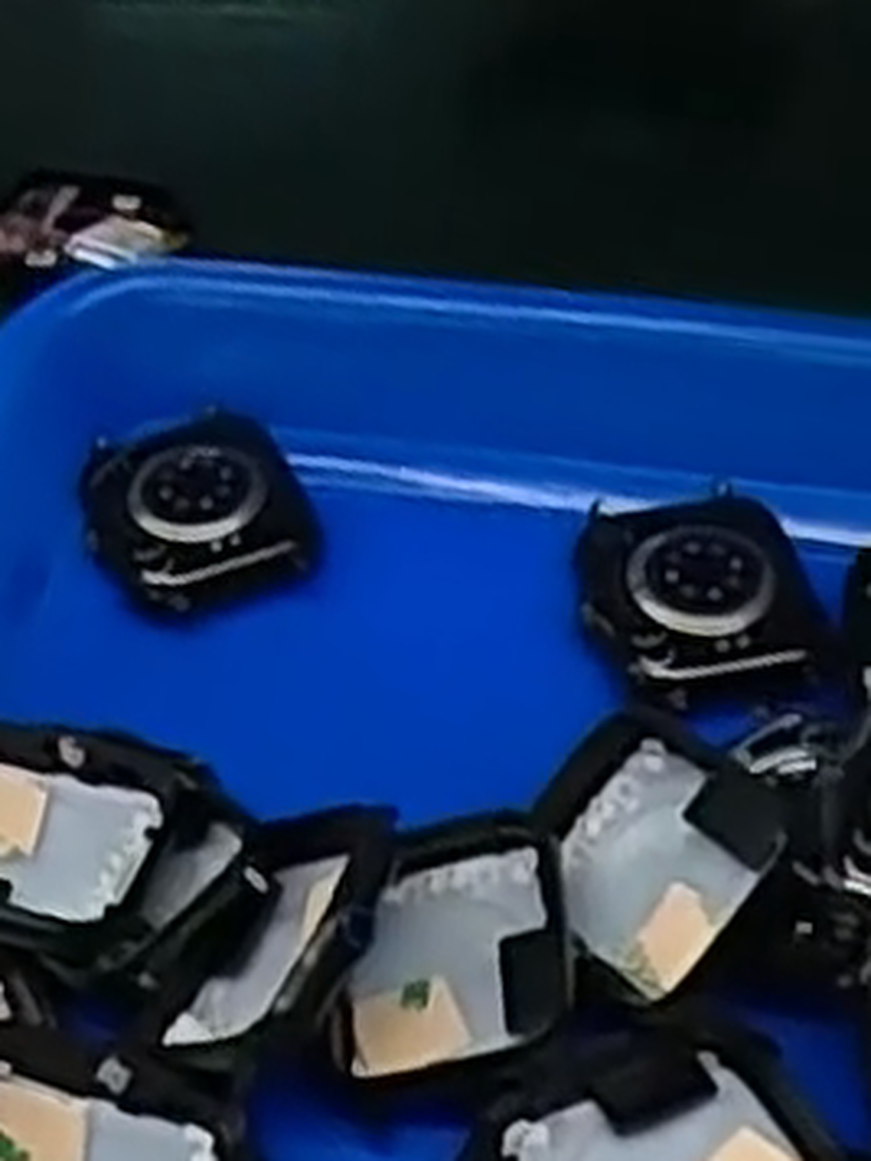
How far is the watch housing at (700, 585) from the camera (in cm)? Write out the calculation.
Edge pixels: (577, 606), (821, 606)
Physical span ≈ 4.1 cm
Span in pixels = 821 − 577 = 244 px
Focal length ≈ 2000 px
Depth = focal length × physical span / span in pixels = 2000 × 4.1 / 244 = 33.6 cm
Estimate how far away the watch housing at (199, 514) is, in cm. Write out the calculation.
Edge pixels: (88, 548), (301, 484)
Physical span ≈ 3.9 cm
Span in pixels = √((301 − 88)² + (548 − 484)²) = 222 px
Depth = focal length × physical span / span in pixels = 2000 × 3.9 / 222 = 35.1 cm
